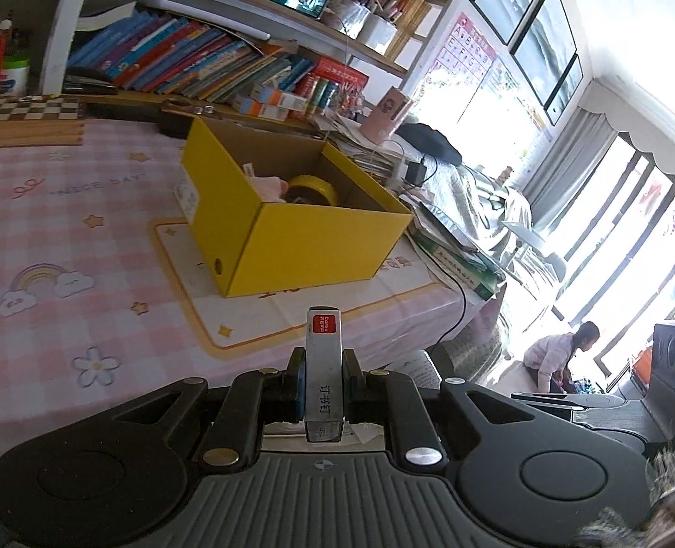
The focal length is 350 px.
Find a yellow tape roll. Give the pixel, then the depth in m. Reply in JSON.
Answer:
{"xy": [309, 190], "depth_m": 0.462}

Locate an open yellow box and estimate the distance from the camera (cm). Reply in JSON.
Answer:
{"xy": [288, 227], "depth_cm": 31.9}

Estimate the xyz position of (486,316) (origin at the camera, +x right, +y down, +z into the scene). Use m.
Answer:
(0.425, 0.121, 0.915)

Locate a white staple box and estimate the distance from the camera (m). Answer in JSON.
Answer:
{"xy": [324, 365], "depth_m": 0.118}

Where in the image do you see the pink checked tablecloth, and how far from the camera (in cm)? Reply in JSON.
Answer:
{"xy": [57, 227], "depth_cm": 28.3}

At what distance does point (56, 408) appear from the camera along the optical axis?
6.66 inches

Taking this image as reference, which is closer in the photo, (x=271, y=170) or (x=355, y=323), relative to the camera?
(x=355, y=323)

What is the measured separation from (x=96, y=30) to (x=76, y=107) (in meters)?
0.22

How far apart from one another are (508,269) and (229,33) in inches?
86.51

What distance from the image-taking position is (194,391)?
0.271 feet

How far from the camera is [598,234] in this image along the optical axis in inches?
122.02

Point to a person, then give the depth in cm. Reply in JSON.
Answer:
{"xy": [560, 351], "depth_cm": 193.7}

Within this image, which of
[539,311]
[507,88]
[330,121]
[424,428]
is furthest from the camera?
[539,311]

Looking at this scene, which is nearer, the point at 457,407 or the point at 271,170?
the point at 457,407

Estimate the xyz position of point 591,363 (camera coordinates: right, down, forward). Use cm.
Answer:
(290.9, 101.1, 304.4)

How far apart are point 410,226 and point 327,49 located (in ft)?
2.46

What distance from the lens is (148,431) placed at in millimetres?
61

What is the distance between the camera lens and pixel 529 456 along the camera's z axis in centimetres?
5.5

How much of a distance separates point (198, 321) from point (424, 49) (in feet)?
3.33

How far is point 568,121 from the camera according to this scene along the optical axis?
291.3cm

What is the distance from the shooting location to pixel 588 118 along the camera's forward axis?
2.76 meters

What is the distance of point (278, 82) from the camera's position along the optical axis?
0.81 m
